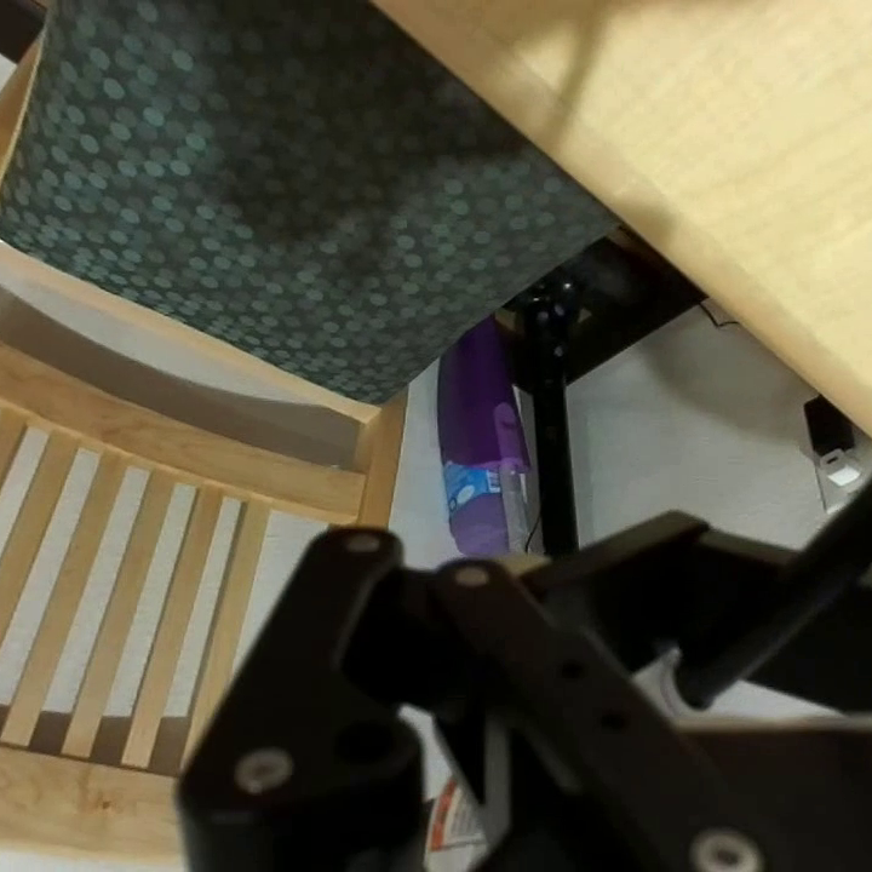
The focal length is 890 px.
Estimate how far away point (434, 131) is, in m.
0.651
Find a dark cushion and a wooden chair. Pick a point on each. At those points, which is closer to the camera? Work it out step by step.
Dark cushion: at (275, 182), depth ≈ 68.9 cm
Wooden chair: at (118, 474), depth ≈ 81.2 cm
Compare the depths: 68.9 < 81.2
Closer to the camera: dark cushion
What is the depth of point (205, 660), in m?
0.819
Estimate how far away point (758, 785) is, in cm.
8.8
